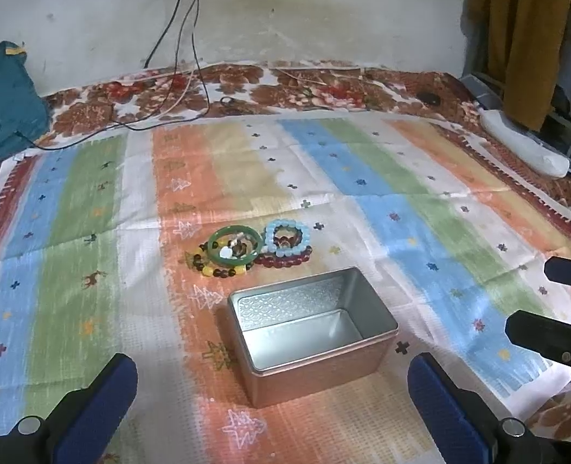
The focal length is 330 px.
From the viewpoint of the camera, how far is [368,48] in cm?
114.4

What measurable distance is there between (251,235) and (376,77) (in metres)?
0.989

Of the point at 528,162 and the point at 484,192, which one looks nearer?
the point at 484,192

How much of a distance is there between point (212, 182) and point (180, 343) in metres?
0.329

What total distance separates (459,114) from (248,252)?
105.9 centimetres

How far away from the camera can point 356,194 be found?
587 millimetres

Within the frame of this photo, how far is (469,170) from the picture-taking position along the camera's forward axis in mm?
767

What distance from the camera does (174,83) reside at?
0.952 metres

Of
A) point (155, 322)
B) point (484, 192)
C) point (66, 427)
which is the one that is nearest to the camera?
point (66, 427)

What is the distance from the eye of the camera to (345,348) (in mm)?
266

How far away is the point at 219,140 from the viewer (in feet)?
2.323

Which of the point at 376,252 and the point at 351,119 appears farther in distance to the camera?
the point at 351,119

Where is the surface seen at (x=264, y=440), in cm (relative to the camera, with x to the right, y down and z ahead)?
(-1.7, 18.0, 24.8)

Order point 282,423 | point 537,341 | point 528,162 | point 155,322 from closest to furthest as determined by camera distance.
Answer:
point 537,341
point 282,423
point 155,322
point 528,162

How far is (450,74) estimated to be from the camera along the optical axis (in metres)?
1.191

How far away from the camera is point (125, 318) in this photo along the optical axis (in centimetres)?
33.2

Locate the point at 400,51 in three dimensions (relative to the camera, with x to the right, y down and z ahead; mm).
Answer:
(473, -752, 1174)

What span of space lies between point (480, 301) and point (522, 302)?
9.2 centimetres

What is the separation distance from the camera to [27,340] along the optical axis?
11.24 inches

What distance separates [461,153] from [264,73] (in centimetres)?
66.6

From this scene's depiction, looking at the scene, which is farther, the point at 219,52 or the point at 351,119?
the point at 219,52

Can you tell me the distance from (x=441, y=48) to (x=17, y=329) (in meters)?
1.640

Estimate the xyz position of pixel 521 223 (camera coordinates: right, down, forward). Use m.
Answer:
(0.516, -0.031, 0.597)
